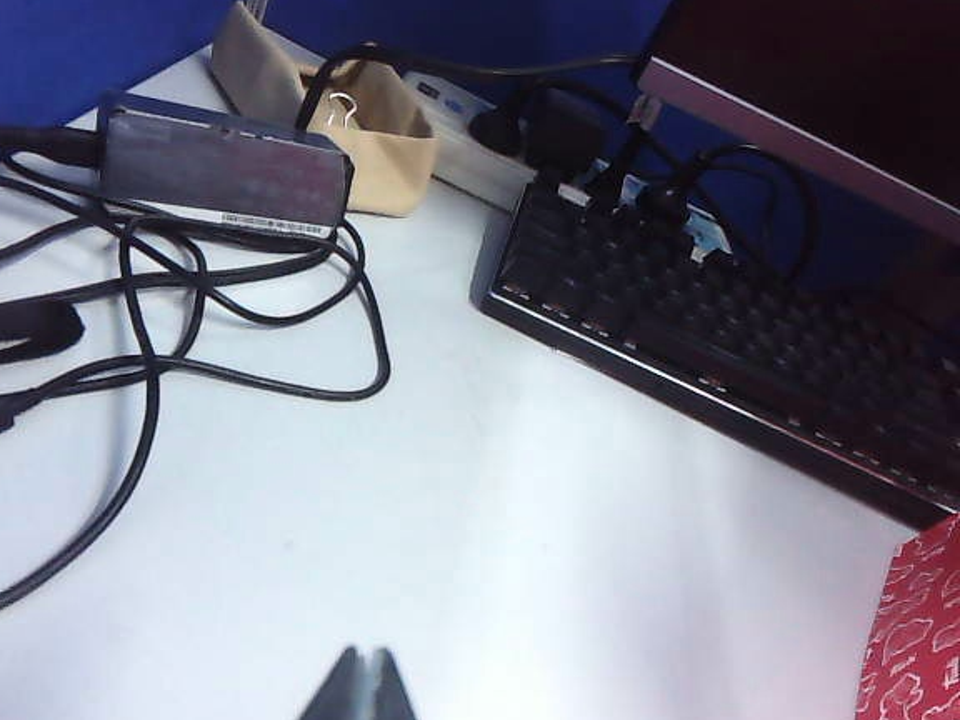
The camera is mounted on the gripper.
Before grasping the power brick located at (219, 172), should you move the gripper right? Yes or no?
No.

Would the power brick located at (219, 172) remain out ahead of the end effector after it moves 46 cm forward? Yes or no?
No.

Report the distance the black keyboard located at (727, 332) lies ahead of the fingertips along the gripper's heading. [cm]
I'd say 32.6 cm.

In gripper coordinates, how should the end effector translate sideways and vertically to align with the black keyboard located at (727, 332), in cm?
It's 17.1 cm right and 11.9 cm down in the gripper's frame.

